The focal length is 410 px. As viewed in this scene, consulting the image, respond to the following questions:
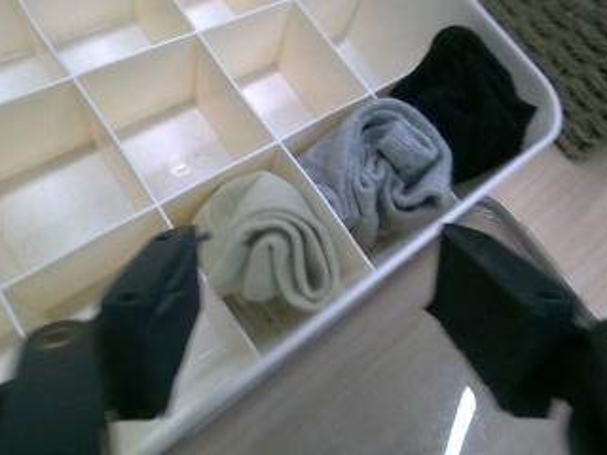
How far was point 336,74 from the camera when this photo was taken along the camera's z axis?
20.7cm

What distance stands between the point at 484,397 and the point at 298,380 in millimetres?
101

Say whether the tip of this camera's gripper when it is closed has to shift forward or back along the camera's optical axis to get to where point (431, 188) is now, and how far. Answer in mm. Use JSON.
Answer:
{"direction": "forward", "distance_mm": 42}

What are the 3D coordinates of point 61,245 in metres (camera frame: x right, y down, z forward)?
(-0.108, 0.008, 0.177)

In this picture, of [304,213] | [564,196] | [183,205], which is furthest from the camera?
[564,196]

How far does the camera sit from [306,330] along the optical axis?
12.2 centimetres

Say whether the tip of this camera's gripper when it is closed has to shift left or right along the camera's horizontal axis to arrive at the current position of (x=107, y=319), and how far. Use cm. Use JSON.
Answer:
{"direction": "left", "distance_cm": 3.5}

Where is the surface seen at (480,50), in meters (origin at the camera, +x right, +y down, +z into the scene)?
(0.083, -0.084, 0.198)

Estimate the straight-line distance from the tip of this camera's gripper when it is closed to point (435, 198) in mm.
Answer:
67

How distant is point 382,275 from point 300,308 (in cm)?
2.8

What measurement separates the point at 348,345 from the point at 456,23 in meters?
0.169

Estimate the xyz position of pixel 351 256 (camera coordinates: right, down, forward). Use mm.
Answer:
(19, 12, 170)

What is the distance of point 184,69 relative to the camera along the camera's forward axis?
0.194m

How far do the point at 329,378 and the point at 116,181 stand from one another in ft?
0.456

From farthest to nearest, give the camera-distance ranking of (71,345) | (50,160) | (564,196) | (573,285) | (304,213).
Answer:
1. (564,196)
2. (573,285)
3. (50,160)
4. (304,213)
5. (71,345)

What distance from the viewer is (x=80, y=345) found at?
6.2 centimetres

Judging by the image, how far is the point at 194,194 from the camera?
15.9 cm

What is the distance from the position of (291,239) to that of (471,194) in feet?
0.248

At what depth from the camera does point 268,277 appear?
0.131 meters

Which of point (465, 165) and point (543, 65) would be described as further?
point (543, 65)

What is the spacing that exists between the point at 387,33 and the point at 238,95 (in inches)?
4.53

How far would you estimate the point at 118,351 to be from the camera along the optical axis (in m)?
0.066

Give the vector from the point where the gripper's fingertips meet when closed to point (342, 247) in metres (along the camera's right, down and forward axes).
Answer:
(0.013, 0.001, 0.058)

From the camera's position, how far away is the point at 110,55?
0.214 m

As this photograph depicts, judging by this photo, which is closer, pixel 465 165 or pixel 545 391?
pixel 545 391

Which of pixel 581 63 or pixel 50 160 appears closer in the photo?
pixel 50 160

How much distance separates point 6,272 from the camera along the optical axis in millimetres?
144
